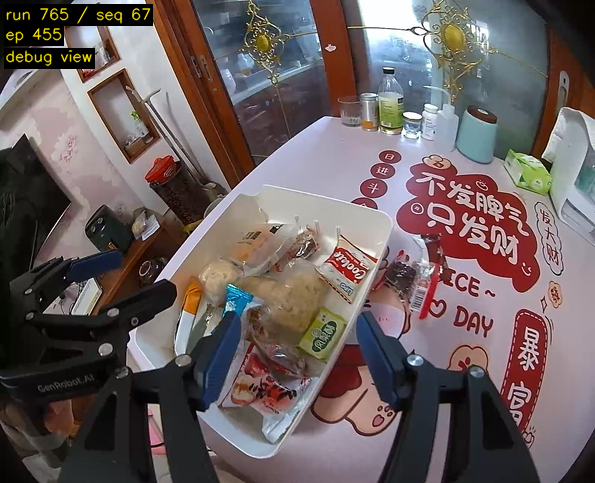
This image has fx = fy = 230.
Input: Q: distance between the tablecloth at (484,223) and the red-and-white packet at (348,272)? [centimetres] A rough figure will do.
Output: I'd say 30 cm.
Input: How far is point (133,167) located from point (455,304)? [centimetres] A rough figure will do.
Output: About 167 cm, straight-line.
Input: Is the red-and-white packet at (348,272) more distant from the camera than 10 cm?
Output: Yes.
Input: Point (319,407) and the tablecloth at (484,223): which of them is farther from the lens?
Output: The tablecloth at (484,223) is more distant.
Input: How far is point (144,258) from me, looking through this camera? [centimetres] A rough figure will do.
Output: It's 114 cm away.
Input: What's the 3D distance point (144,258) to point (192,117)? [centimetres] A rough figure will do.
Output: Approximately 88 cm.
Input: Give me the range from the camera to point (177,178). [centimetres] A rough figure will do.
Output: Around 114 cm.
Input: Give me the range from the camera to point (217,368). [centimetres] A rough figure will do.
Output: About 8 cm from the camera.
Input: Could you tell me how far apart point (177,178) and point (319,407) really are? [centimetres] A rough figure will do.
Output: Around 133 cm, point to point.
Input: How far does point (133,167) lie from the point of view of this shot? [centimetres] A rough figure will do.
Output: The depth is 111 cm.
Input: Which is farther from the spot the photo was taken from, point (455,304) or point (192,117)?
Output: Point (192,117) is deeper.
